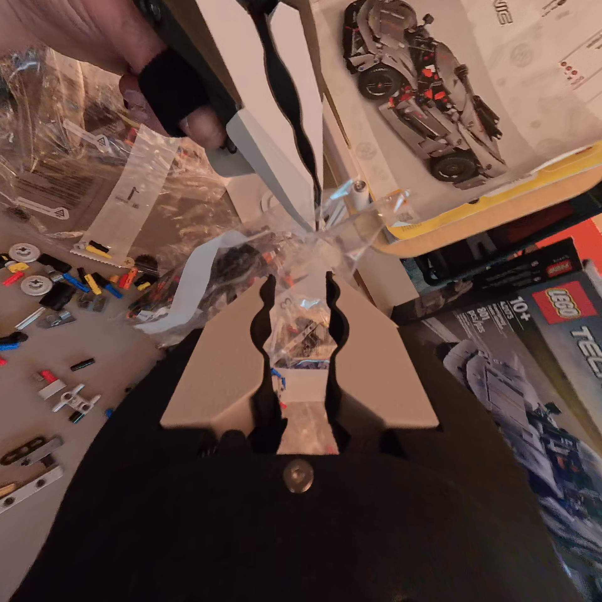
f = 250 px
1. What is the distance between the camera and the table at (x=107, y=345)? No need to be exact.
24cm.
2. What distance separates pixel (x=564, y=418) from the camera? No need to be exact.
30cm.
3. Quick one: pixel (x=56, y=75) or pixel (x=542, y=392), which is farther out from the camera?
Pixel (x=542, y=392).
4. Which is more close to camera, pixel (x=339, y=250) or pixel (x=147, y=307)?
Pixel (x=339, y=250).
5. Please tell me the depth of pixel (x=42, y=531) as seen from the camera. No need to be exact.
18cm.
